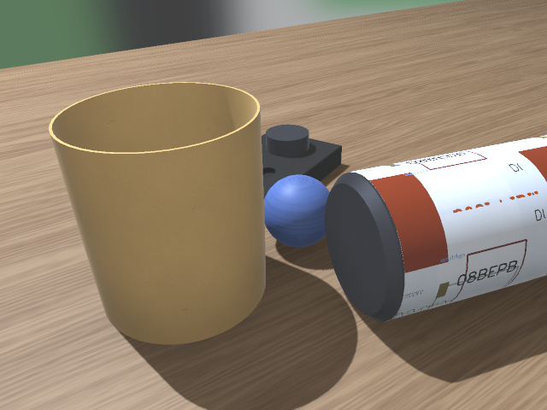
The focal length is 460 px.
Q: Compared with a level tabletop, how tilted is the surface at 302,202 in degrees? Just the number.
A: 47
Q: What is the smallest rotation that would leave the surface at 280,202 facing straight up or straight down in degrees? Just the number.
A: 50
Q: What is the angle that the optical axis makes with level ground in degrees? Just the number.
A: 31
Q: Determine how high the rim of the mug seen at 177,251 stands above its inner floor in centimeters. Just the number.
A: 8.9
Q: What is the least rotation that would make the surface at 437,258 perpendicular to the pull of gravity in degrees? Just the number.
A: 68
